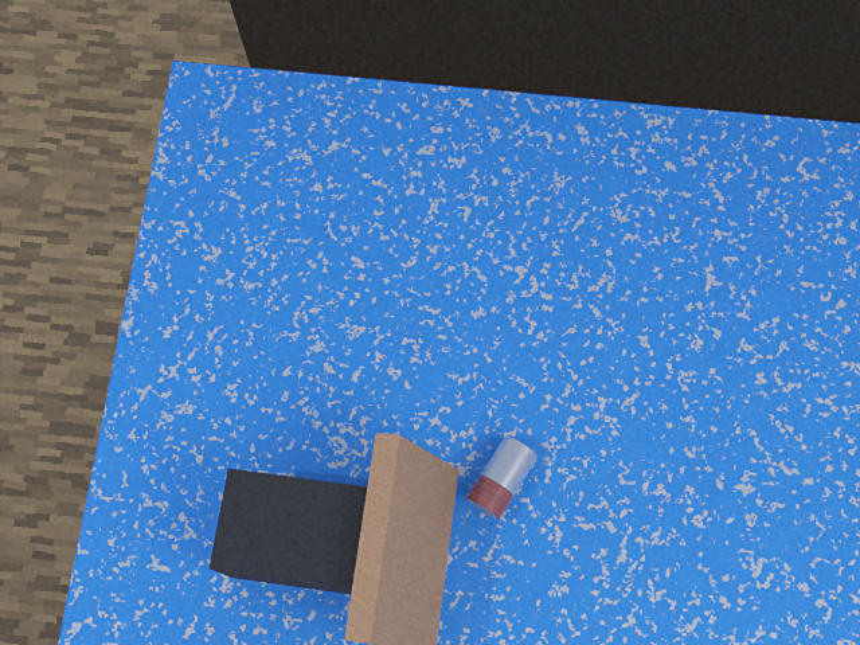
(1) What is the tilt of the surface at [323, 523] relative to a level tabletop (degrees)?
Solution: 0
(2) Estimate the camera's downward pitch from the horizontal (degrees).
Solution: 73
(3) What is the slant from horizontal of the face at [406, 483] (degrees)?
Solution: 69
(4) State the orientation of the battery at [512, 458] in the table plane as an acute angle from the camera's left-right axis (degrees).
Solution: 57
